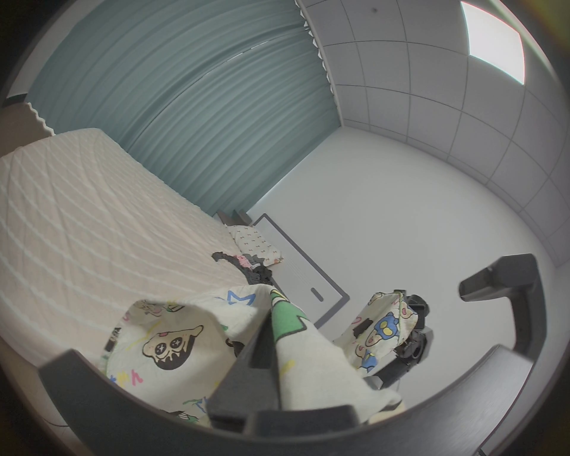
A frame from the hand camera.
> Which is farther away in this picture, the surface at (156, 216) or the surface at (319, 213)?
The surface at (319, 213) is more distant.
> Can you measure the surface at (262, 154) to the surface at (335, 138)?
It comes to 1.31 m.
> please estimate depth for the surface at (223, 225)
Maybe 1.73 m.
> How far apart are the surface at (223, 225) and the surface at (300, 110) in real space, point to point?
~1.85 m
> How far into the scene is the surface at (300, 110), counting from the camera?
Depth: 1.80 m.
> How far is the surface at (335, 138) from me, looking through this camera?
2.26 m, roughly.
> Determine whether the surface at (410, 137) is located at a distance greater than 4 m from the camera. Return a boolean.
False
